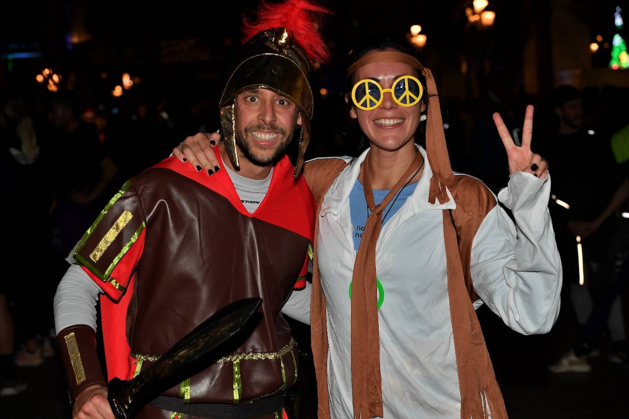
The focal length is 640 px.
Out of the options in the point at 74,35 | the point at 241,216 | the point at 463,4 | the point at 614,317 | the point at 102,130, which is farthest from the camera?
the point at 74,35

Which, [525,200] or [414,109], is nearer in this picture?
[525,200]

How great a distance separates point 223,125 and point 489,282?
1.32 metres

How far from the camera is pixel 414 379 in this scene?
261 cm

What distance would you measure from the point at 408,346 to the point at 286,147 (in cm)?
101

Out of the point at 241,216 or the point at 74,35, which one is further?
the point at 74,35

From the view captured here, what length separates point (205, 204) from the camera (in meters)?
2.64

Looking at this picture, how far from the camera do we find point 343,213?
2824 mm

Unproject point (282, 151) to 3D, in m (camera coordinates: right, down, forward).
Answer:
(-0.14, -0.26, 2.84)

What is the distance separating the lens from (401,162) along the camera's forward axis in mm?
2914

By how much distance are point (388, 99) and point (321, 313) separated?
100cm

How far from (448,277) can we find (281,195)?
2.71 ft

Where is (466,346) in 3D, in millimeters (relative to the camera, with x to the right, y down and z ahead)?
(597, 539, 2535)

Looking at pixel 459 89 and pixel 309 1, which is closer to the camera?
pixel 309 1

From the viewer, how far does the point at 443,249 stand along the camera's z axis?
8.52ft

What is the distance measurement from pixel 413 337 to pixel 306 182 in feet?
3.36

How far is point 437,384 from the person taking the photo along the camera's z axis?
8.56 feet

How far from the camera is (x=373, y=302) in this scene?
2592 millimetres

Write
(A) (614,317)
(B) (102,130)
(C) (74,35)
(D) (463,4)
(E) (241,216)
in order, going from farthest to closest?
(C) (74,35), (D) (463,4), (B) (102,130), (A) (614,317), (E) (241,216)

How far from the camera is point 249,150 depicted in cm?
279

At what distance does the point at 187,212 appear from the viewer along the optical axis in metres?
2.61

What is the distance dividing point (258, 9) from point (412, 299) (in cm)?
164

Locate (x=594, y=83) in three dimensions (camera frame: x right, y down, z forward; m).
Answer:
(6.62, -2.97, 15.23)
